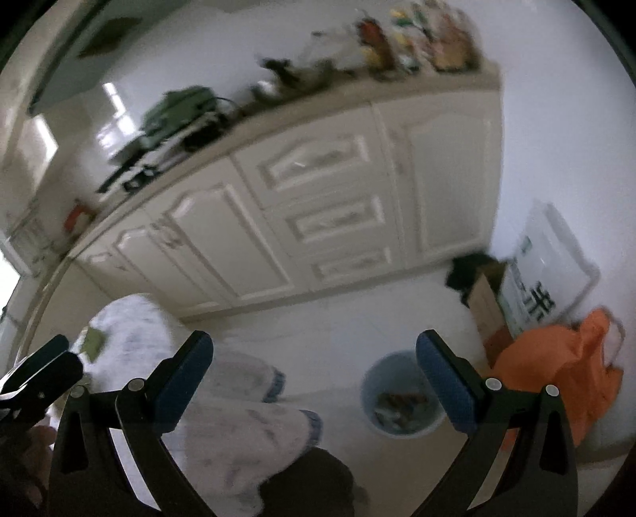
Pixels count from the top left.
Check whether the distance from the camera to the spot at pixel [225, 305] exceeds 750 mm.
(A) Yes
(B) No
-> A
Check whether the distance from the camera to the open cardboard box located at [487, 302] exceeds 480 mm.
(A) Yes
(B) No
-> A
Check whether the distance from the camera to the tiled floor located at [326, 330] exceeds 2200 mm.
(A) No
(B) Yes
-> A
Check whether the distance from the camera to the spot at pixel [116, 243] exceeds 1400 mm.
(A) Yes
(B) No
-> B
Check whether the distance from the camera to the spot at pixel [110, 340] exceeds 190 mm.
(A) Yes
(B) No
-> A
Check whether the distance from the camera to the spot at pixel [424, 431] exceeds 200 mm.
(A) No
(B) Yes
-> B
